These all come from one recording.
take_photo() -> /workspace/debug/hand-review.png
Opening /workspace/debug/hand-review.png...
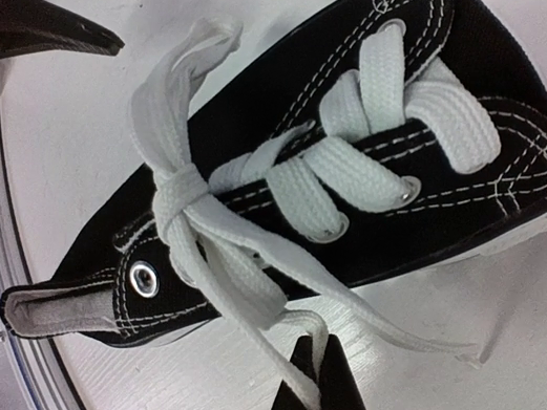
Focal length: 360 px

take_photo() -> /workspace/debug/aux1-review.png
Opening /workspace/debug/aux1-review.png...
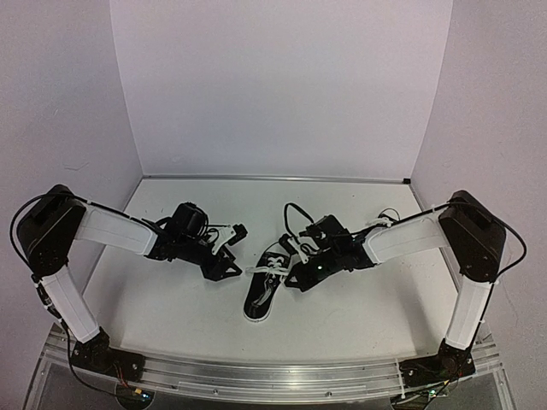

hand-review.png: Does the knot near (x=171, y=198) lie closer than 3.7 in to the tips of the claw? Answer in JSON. {"value": true}
